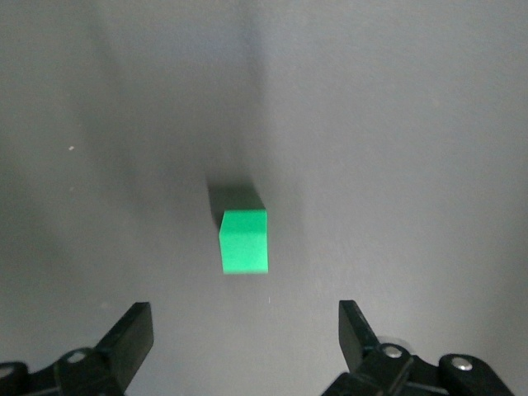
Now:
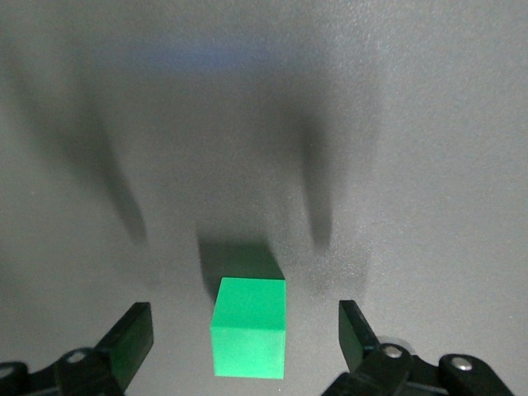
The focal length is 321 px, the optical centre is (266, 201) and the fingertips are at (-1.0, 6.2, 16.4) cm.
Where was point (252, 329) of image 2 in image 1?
[245, 235]
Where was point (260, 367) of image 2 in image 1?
[253, 262]
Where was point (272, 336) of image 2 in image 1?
[258, 238]
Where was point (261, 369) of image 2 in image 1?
[253, 263]
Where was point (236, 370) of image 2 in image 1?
[238, 264]
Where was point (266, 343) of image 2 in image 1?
[255, 244]
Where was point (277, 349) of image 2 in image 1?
[262, 248]
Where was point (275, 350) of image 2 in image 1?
[261, 249]
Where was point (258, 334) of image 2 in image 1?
[249, 238]
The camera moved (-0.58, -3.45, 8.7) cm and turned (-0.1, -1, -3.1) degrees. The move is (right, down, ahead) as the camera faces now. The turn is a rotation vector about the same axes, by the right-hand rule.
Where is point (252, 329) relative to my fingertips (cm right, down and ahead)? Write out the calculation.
Match in image 1: (245, 235)
Lens distortion: small
Corrected for the turn = (245, 235) rotated by (0.1, 1, 3.1) degrees = (249, 233)
Shift in y = 233 - 329 = -96 px
Pixels from centre = 233 - 201 = 32 px
Depth = (focal length * move down - pixels from centre * move ahead) / shift = (321 * (-3.45) - 32 * 8.7) / (-96) = (-1107.45 - 278.4) / (-96) = -1385.85 / (-96) = 14.4 cm
Right of the camera = (x - centre x) * depth / focal length = (252 - 266) * 14.4 / 321 = -0.6 cm
Down from the camera = (y - centre y) * depth / focal length = (329 - 201) * 14.4 / 321 = 5.7 cm
Offset = (right, down, depth) - fingertips = (-0.6, 5.7, 14.4) - (-1.0, 6.2, 16.4) = (0.4, -0.5, -2.0) cm
If I closed now, would that point be between the fingertips? yes
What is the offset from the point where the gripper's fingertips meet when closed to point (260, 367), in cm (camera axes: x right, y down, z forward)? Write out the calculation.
Match in image 1: (253, 262)
Lens distortion: small
Corrected for the turn = (253, 262) rotated by (0.1, 1, 3.1) degrees = (255, 261)
Shift in y = 261 - 367 = -106 px
Pixels from centre = 261 - 201 = 60 px
Depth = (focal length * move down - pixels from centre * move ahead) / shift = (321 * (-3.45) - 60 * 8.7) / (-106) = (-1107.45 - 522) / (-106) = -1629.45 / (-106) = 15.4 cm
Right of the camera = (x - centre x) * depth / focal length = (260 - 266) * 15.4 / 321 = -0.3 cm
Down from the camera = (y - centre y) * depth / focal length = (367 - 201) * 15.4 / 321 = 8.0 cm
Offset = (right, down, depth) - fingertips = (-0.3, 8.0, 15.4) - (-1.0, 6.2, 16.4) = (0.7, 1.8, -1.0) cm
If I closed now, would that point be between the fingertips? maybe
